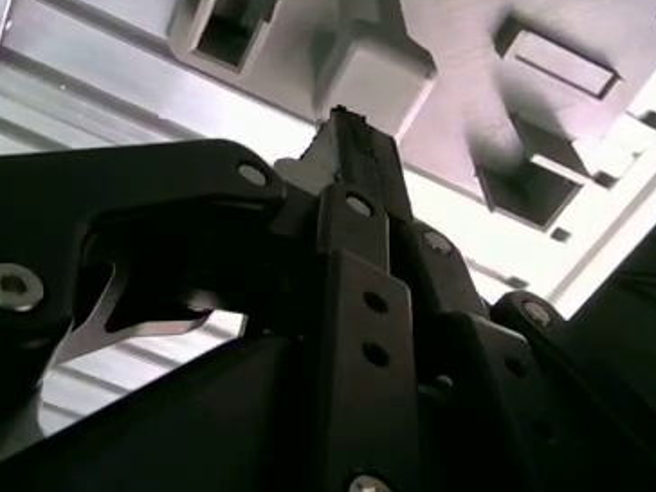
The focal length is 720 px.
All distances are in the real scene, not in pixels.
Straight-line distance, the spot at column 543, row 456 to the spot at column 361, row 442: 0.9 inches.
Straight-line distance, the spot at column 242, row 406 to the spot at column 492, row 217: 13.3 inches.
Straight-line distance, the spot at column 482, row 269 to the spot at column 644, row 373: 49.8 inches.
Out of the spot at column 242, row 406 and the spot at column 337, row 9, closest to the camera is the spot at column 242, row 406.
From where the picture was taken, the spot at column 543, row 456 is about 3.3 inches away.
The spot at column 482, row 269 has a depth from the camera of 16.6 inches.
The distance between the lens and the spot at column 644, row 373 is 60.0 inches.
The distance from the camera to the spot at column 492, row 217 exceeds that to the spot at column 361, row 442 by 12.8 inches.
